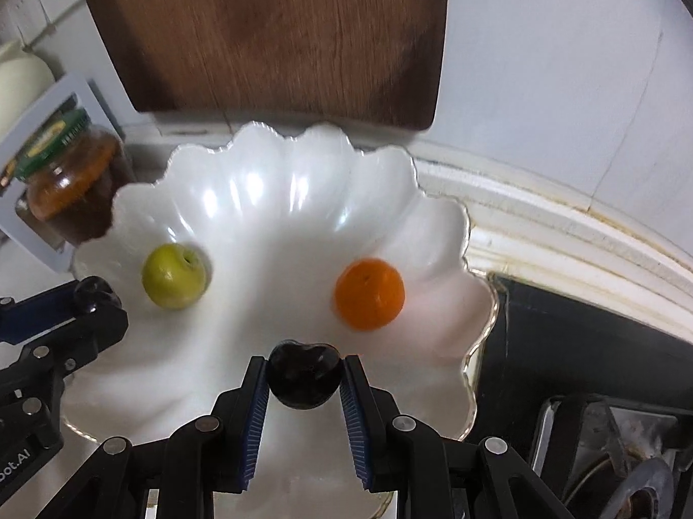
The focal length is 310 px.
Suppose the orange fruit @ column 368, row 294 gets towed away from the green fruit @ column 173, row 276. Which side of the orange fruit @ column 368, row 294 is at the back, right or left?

left

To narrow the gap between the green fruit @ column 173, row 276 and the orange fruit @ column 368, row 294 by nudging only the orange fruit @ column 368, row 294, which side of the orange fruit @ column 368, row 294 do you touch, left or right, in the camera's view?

right

